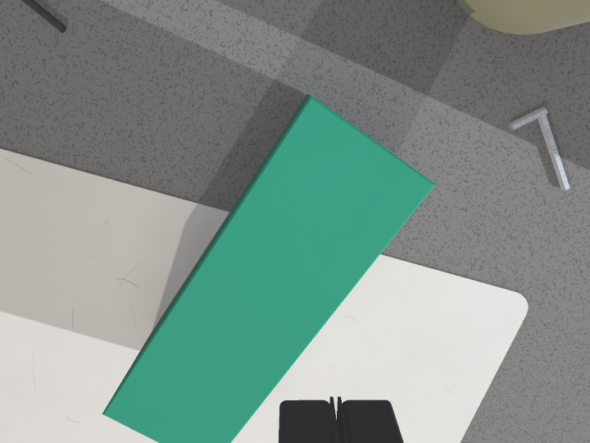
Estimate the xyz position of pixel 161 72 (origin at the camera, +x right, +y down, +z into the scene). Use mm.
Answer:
(-65, -72, 201)

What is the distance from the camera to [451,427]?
0.262 metres

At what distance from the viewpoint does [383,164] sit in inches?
5.81

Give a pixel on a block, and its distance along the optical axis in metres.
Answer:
[268,279], 0.161 metres

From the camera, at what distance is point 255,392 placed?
177mm

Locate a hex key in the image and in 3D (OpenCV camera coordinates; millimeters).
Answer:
(548,140), at (126, -40, 206)

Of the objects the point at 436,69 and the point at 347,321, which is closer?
the point at 436,69

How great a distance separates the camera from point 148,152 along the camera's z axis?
212 millimetres

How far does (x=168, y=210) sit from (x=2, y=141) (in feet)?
0.293

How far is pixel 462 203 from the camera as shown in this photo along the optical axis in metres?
0.220

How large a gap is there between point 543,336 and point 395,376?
0.089m

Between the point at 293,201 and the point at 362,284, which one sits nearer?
the point at 293,201

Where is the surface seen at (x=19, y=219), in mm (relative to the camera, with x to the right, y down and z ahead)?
(-148, -1, 223)

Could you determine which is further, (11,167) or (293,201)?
(11,167)

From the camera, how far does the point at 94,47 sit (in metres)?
0.198

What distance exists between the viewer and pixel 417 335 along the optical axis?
0.795 ft

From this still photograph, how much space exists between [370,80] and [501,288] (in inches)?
5.34

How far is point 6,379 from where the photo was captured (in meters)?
0.253

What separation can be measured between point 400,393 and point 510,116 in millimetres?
170
